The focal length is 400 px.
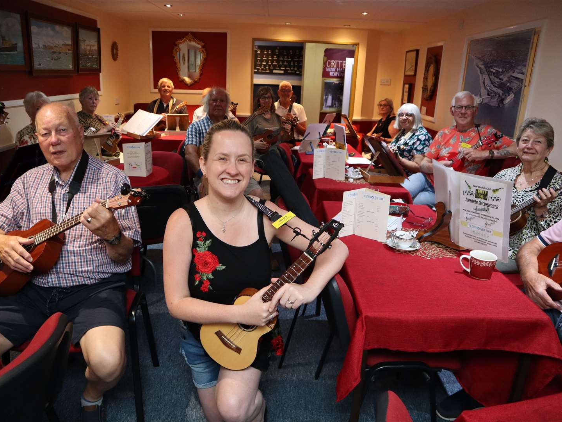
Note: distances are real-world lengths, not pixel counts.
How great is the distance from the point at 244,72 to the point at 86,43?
316 centimetres

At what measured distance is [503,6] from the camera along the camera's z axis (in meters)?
4.82

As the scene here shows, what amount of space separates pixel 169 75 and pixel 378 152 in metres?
6.36

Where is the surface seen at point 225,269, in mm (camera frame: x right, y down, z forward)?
(-215, 224, 1535)

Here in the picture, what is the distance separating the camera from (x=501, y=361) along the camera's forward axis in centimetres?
152

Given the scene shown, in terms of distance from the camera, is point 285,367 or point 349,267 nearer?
point 349,267

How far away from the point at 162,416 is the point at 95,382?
0.42 m

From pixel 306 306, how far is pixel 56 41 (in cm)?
495

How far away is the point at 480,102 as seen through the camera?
17.3ft

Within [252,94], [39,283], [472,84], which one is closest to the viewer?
[39,283]

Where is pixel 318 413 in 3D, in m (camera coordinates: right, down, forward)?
(0.18, 0.98, 1.93)

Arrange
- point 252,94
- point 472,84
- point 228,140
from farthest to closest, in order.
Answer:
point 252,94, point 472,84, point 228,140

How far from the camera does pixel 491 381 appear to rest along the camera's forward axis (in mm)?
1539

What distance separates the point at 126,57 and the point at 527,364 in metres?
8.56

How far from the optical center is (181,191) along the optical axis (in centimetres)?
249

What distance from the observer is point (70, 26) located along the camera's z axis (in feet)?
18.2

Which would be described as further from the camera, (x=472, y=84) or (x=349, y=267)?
(x=472, y=84)

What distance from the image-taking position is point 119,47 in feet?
25.1

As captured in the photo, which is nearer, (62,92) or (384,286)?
(384,286)

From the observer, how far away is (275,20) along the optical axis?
7488 millimetres

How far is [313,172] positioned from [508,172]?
4.58 ft

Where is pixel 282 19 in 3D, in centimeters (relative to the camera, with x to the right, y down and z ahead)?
(3, -347, 723)

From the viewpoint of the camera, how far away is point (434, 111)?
21.8ft
